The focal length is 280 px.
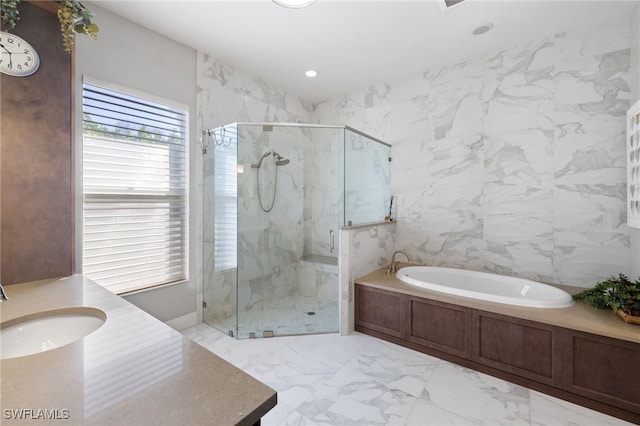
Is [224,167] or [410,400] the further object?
[224,167]

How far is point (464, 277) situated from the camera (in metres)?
2.88

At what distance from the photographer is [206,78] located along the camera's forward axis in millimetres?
2852

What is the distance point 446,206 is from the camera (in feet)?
10.3

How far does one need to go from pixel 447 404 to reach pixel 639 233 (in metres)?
1.97

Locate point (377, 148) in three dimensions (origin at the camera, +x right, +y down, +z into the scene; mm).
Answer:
(703, -789, 3404)

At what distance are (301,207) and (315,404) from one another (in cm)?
195

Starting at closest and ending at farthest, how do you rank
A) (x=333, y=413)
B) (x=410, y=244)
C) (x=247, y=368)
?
1. (x=333, y=413)
2. (x=247, y=368)
3. (x=410, y=244)

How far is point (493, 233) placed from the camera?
288 centimetres

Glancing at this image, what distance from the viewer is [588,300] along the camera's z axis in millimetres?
2092

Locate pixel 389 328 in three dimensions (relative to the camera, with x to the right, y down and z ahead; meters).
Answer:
(0.63, 1.05, 2.53)

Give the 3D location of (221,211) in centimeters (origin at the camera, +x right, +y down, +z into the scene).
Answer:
(-101, -2, 285)

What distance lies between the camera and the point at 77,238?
2.06m

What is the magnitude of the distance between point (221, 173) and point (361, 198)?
1.54 meters

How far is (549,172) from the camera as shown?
102 inches

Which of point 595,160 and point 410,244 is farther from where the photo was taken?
point 410,244

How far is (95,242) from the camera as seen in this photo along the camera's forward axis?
7.16 feet

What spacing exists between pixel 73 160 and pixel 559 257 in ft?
13.3

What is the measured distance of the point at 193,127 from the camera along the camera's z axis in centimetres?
275

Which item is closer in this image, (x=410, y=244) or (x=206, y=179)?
(x=206, y=179)

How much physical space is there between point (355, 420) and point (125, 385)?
1379 mm

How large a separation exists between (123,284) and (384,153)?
9.95ft

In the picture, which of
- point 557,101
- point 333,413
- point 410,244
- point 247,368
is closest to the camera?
point 333,413
